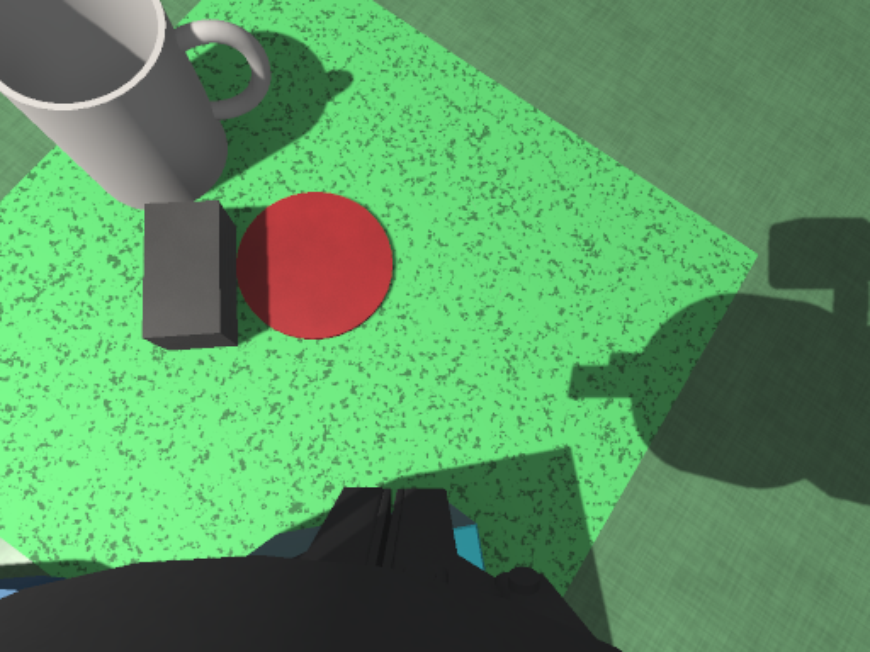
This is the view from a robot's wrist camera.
Input: Is point [53, 447] within a radius of 40 cm around the gripper fingertips? Answer yes or no.
Output: Yes.
Input: Check whether the end effector's approach axis comes within 2.9 cm of the coaster at pixel [315, 265]. Answer yes or no.
Output: No.
Input: Is the target, the mug at pixel [143, 118], left or right of where the fingers are?
Output: Left.
Input: Gripper-frame vertical error to point [867, 583] in cm?
Output: Down: 13.7 cm.
Input: Measure the sideways offset of the block at pixel [189, 275] from the jaws. Use cm.
Output: Left: 11.8 cm.
Input: How far vertically does the mug at pixel [143, 118] sit from the gripper's forward line, in the gripper's own frame in cm?
Output: Up: 10.3 cm.
Input: how far is the hand from point [53, 410] at the finger tips
Use cm.
Output: 26.1 cm.
